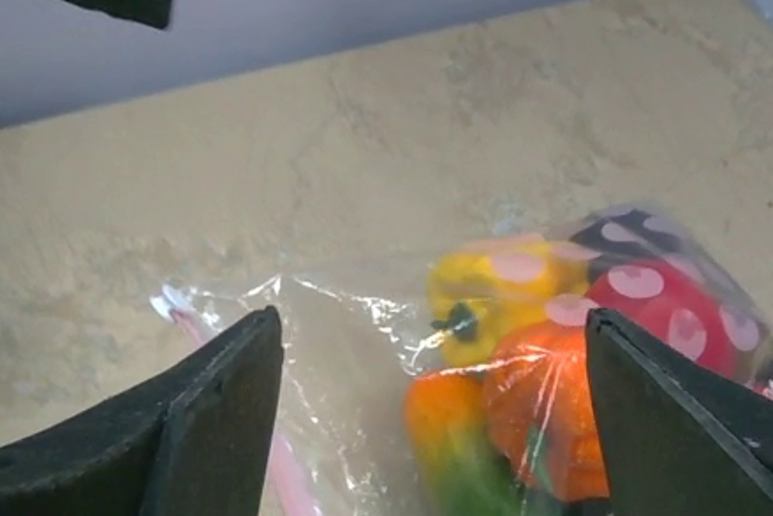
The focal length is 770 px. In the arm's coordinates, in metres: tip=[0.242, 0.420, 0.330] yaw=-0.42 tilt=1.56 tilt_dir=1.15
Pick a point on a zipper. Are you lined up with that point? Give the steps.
Zipper: pixel (300, 499)
Going straight down, the gripper lands: below the picture
Offset right in the picture ≈ -0.043 m
Offset up in the picture ≈ 0.035 m
Picture right, in the arm's axes = (cos(yaw), sin(yaw)) = (cos(-0.42), sin(-0.42)) = (0.913, -0.408)
Picture up, in the arm's axes = (-sin(yaw), cos(yaw)) = (0.408, 0.913)
Move = offset right · picture right + offset up · picture up = -0.043 · (0.913, -0.408) + 0.035 · (0.408, 0.913) = (-0.025, 0.049) m
Target = tip + move = (0.242, 0.420) + (-0.025, 0.049) = (0.217, 0.469) m
Length of the move = √((-0.025)² + 0.049²) = 0.055 m
Lined up (within 0.02 m)? 0.055 ≥ 0.02, so no
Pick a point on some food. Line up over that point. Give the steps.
Food: pixel (564, 358)
Going straight down, the gripper lands: below the picture
Offset right in the picture ≈ 0.063 m
Offset up in the picture ≈ 0.087 m
Picture right, in the arm's axes = (cos(yaw), sin(yaw)) = (cos(-0.42), sin(-0.42)) = (0.913, -0.408)
Picture up, in the arm's axes = (-sin(yaw), cos(yaw)) = (0.408, 0.913)
Move = offset right · picture right + offset up · picture up = 0.063 · (0.913, -0.408) + 0.087 · (0.408, 0.913) = (0.093, 0.054) m
Target = tip + move = (0.242, 0.420) + (0.093, 0.054) = (0.335, 0.474) m
Length of the move = √(0.093² + 0.054²) = 0.108 m
Lined up to begin with (within 0.02 m)? 0.108 ≥ 0.02, so no
